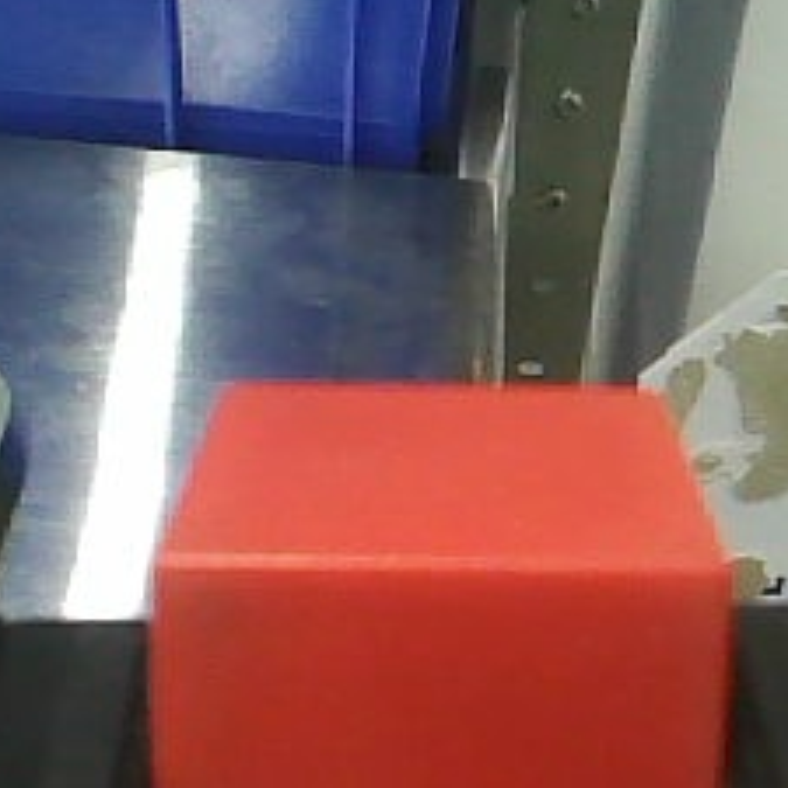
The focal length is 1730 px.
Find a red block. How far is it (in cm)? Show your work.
Pixel: (443, 618)
Edges: (154, 722), (721, 729)
Size in the image = sqrt((721 - 154)^2 + (729 - 722)^2) = 567 px
Real size: about 3.3 cm
Depth = focal length * real size / size in the image = 1730 * 3.3 / 567 = 10.1 cm
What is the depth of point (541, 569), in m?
0.097
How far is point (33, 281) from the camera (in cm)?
54.3
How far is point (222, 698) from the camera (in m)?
0.098
